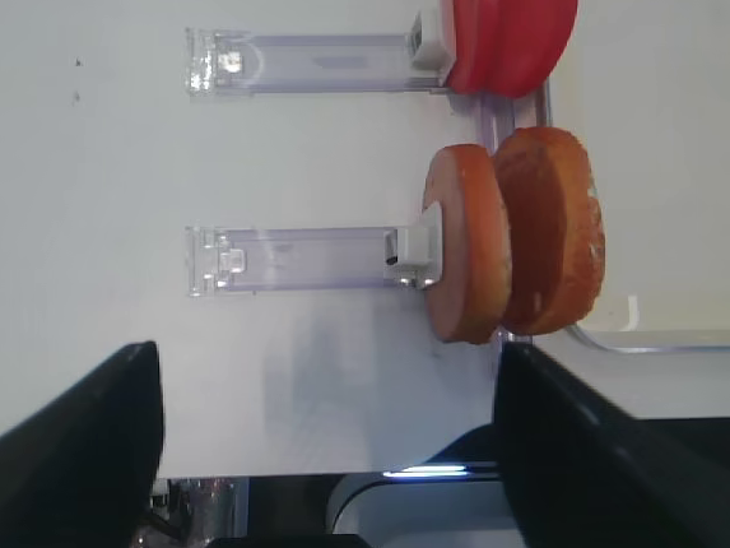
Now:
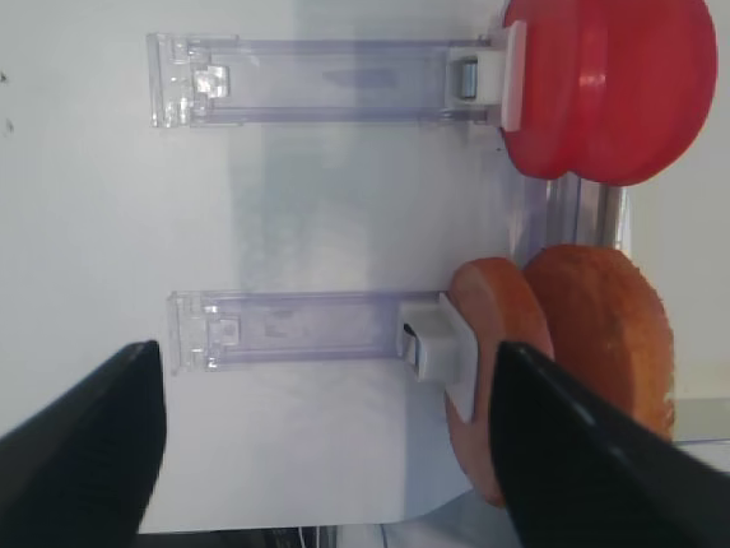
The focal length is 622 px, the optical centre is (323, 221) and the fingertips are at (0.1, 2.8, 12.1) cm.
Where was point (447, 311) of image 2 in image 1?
[422, 216]
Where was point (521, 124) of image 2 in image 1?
[457, 56]
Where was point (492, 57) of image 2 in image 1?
[429, 8]
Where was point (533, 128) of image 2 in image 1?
[464, 56]
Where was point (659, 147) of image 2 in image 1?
[549, 43]
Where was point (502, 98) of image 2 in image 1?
[440, 36]
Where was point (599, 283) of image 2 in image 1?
[535, 142]
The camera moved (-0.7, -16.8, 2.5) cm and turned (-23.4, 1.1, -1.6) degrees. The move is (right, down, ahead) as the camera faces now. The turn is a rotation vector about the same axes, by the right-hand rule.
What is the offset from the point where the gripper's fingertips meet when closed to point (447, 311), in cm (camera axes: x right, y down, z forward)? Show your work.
Same point in image 1: (422, 216)
Lens distortion: small
Without the rotation = (422, 216) rotated by (23.4, -1.1, 1.6) degrees = (422, -51)
Disparity in y = -51 − 311 = -362 px
Pixels from centre = -51 − 221 = -272 px
Depth = (focal length × move down − pixels from centre × move ahead) ÷ disparity = (622 × (-16.8) − (-272) × 2.5) ÷ (-362) = (-10449.6 − (-680)) ÷ (-362) = -9769.6 ÷ (-362) = 27.0 cm
Right of the camera = (x − centre x) × depth ÷ focal length = (447 − 323) × 27.0 ÷ 622 = 5.4 cm
Down from the camera = (y − centre y) × depth ÷ focal length = (311 − 221) × 27.0 ÷ 622 = 3.9 cm
Offset = (right, down, depth) − fingertips = (5.4, 3.9, 27.0) − (0.1, 2.8, 12.1) = (5.3, 1.1, 14.9) cm
Would the fingertips close on that exact spot? no
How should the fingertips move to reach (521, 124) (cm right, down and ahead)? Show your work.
Same point in image 1: (457, 56)
Lens distortion: small
Without the rotation = (457, 56) rotated by (23.4, -1.1, 1.6) degrees = (483, -263)
Disparity in y = -263 − 124 = -387 px
Pixels from centre = -263 − 221 = -484 px
Depth = (focal length × move down − pixels from centre × move ahead) ÷ disparity = (622 × (-16.8) − (-484) × 2.5) ÷ (-387) = (-10449.6 − (-1210)) ÷ (-387) = -9239.6 ÷ (-387) = 23.9 cm
Right of the camera = (x − centre x) × depth ÷ focal length = (521 − 323) × 23.9 ÷ 622 = 7.6 cm
Down from the camera = (y − centre y) × depth ÷ focal length = (124 − 221) × 23.9 ÷ 622 = -3.7 cm
Offset = (right, down, depth) − fingertips = (7.6, -3.7, 23.9) − (0.1, 2.8, 12.1) = (7.5, -6.5, 11.8) cm
Would the fingertips close on that exact spot? no
